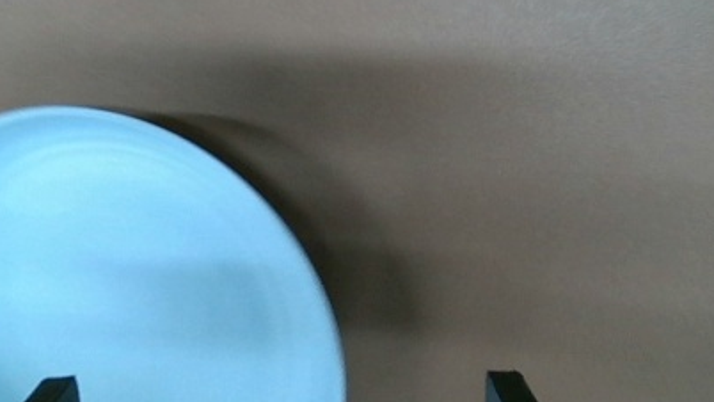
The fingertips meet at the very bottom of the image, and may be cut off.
<question>if the hand moves 5cm straight ahead, does it still fall short of the blue plate @ (95, 329)
(Y/N)</question>
<answer>Y</answer>
<question>sideways move needed to align with the blue plate @ (95, 329)?</question>
<answer>Left by 8.5cm</answer>
